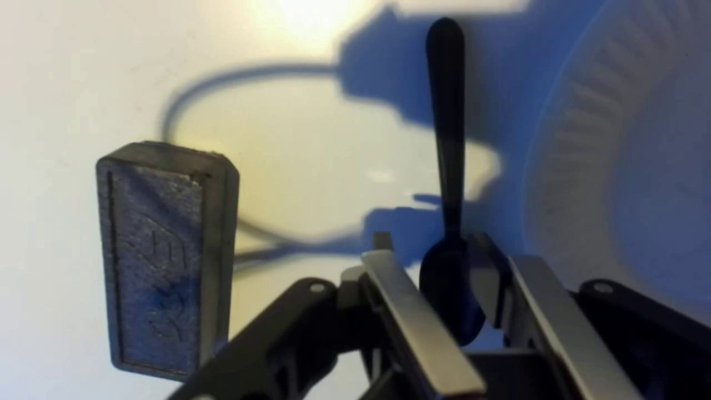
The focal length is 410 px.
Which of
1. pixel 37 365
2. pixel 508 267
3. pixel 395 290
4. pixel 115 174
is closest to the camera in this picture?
pixel 395 290

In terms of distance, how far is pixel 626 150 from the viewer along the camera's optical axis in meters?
0.178

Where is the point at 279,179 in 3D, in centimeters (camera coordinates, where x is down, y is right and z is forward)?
(-1.2, -3.9, 20.2)

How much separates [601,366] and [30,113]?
0.253 meters

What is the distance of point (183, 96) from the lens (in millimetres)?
192

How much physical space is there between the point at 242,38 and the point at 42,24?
0.304 ft

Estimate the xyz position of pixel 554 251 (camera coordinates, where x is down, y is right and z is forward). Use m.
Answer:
(0.023, 0.092, 0.191)

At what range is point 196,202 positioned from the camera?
0.583ft

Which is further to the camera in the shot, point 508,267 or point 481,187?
point 481,187

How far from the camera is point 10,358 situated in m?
0.269

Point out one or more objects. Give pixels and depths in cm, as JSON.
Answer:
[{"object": "spoon", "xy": [449, 111], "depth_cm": 17.3}, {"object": "dark block", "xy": [161, 261], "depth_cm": 19.1}]

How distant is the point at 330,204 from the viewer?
204 millimetres

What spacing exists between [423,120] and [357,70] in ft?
0.120

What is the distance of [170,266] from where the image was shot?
192mm

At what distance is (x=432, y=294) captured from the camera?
0.210 meters

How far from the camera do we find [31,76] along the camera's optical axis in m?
0.194

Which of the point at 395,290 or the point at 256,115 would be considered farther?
the point at 256,115

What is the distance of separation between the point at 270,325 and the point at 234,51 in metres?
0.132
